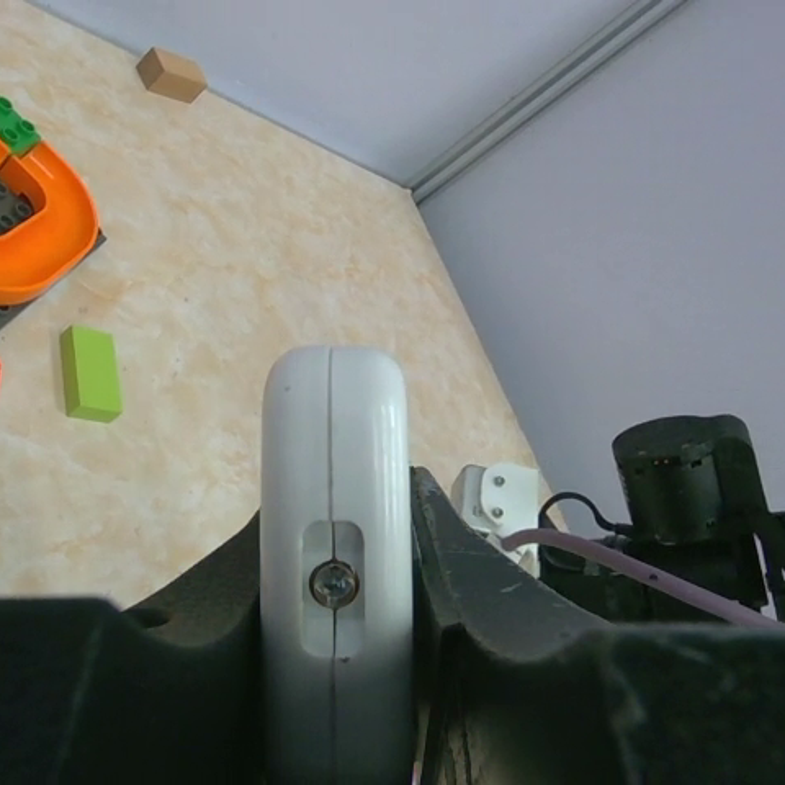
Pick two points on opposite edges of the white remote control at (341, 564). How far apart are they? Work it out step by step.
Real size ≈ 1.7 cm
Edges: (260, 566), (412, 564)
Size in the image = √((412 - 260)² + (566 - 564)²) = 152 px
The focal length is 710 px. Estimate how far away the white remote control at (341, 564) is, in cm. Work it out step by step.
Depth = focal length × real size / size in the image = 710 × 1.7 / 152 = 7.9 cm
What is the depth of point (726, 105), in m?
0.77
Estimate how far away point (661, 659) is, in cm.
3.7
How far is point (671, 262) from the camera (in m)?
0.80
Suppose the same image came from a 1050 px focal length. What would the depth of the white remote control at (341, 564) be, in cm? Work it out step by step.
Depth = focal length × real size / size in the image = 1050 × 1.7 / 152 = 11.7 cm
